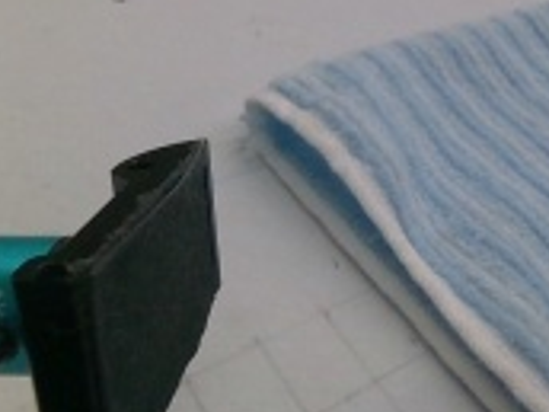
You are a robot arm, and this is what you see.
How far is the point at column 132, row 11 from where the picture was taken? 28.8 cm
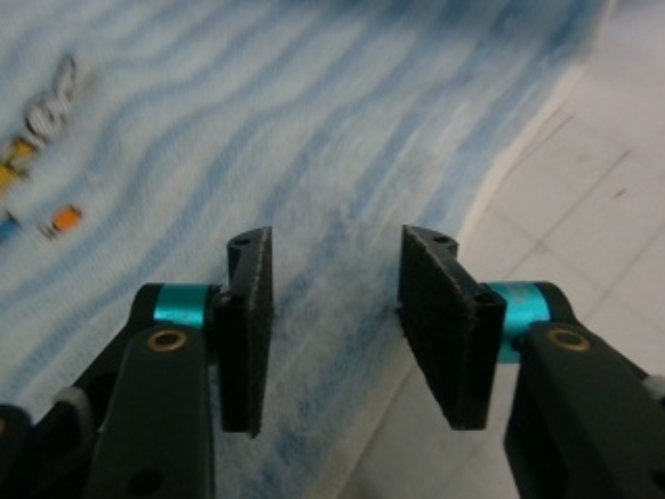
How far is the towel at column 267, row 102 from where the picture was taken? 15.1 cm
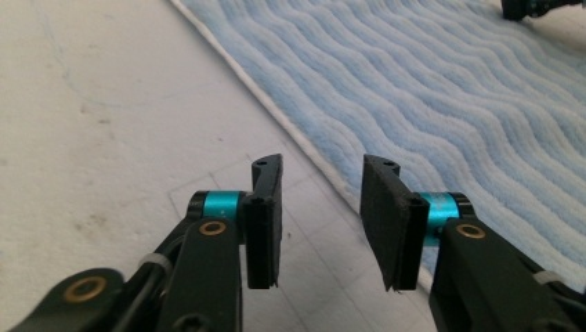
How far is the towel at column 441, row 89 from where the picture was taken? 19.9 cm
